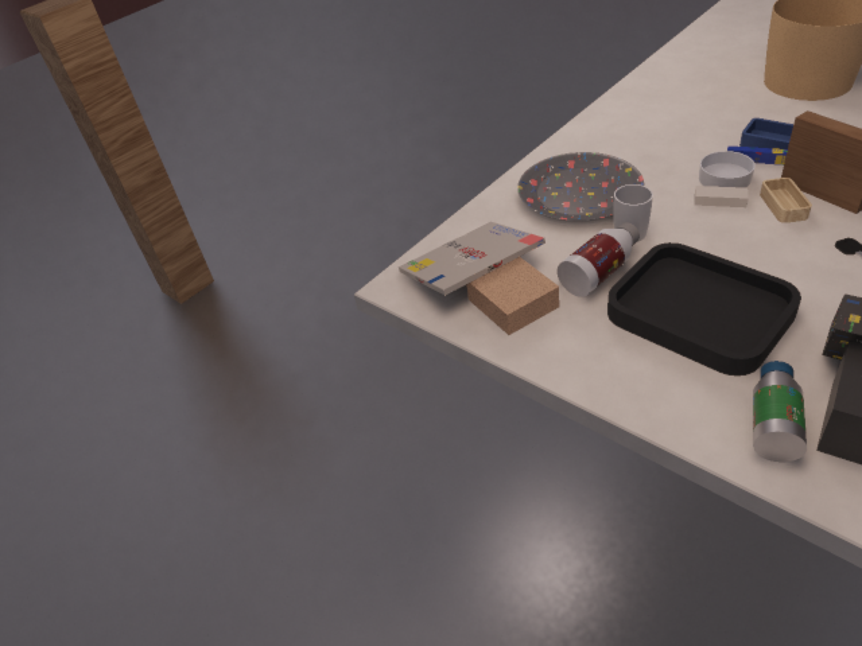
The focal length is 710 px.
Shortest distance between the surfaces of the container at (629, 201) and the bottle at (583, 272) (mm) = 5
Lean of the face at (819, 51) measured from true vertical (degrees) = 3
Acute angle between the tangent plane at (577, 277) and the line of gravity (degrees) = 0
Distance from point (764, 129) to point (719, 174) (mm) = 140
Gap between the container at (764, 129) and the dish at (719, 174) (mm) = 56
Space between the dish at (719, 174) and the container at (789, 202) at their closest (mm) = 20
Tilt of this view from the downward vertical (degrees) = 47
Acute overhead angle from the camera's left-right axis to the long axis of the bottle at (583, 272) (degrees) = 44
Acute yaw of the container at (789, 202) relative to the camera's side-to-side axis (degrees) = 87
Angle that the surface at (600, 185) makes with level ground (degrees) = 0
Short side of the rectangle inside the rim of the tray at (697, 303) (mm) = 128
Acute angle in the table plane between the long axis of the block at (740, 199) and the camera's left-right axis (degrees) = 16
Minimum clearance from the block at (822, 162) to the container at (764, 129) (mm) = 49
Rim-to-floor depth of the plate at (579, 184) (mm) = 11
